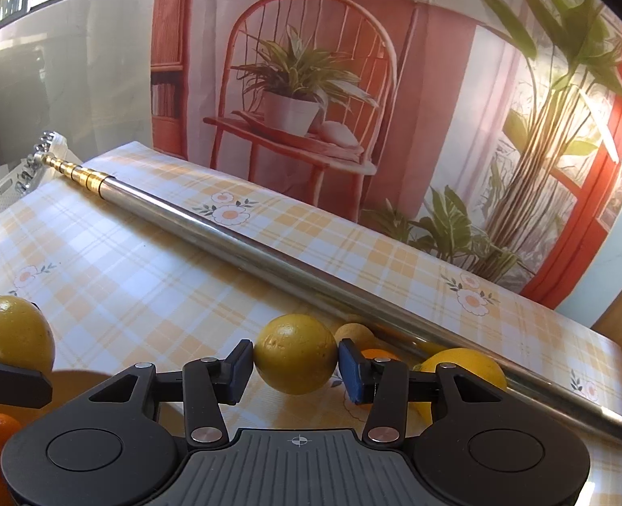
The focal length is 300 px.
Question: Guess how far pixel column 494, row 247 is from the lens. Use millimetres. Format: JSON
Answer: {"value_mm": 517}

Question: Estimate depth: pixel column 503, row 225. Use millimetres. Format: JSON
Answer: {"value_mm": 494}

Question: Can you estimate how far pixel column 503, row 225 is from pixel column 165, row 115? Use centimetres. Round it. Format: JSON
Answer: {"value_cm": 92}

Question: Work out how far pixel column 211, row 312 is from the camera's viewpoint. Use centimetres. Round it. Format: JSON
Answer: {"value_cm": 21}

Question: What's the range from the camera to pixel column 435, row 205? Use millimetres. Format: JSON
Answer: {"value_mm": 561}

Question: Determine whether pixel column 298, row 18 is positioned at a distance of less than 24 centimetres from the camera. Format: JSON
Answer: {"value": false}

